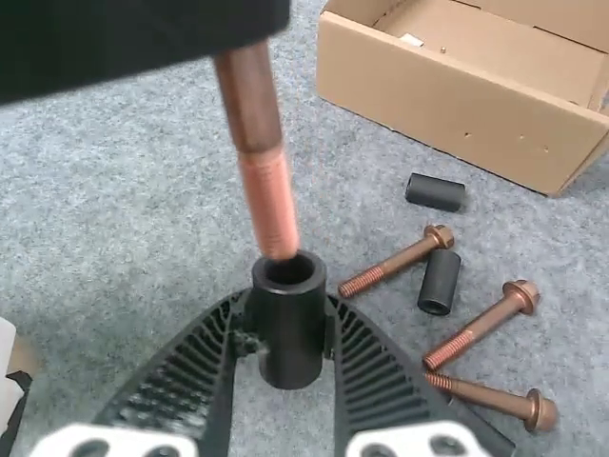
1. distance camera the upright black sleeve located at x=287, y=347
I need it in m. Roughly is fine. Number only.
0.12
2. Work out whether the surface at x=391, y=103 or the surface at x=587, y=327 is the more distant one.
surface at x=391, y=103
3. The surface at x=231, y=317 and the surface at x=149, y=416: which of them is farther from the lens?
surface at x=231, y=317
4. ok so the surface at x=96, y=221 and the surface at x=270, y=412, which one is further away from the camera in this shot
surface at x=96, y=221
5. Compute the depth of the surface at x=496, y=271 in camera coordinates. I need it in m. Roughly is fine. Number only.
0.26
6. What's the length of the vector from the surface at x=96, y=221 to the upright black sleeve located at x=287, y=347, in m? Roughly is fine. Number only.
0.20
